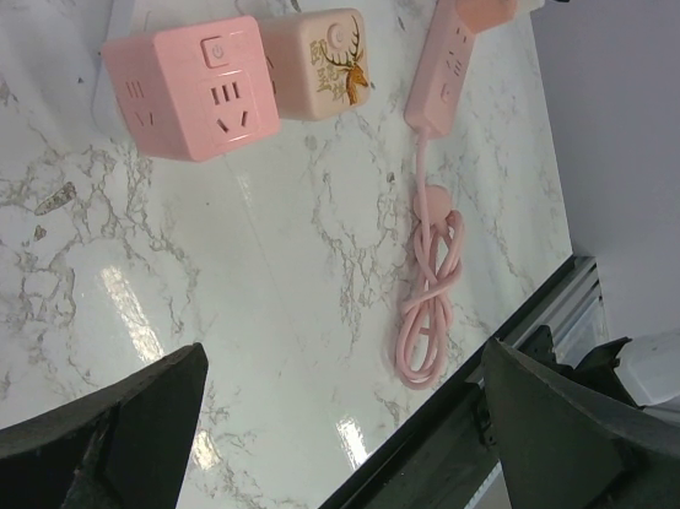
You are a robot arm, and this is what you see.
In the picture, if the pink socket block seen at x=192, y=86 slid a little to the left, would the sideways gap between the pink socket block seen at x=192, y=86 and the deer-printed block seen at x=314, y=49 widen? Return JSON. -> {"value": "yes"}
After turning the printed photo 180 degrees, which side of the deer-printed block seen at x=314, y=49 is the pink socket block seen at x=192, y=86 on, right or left? Return JSON. -> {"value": "right"}
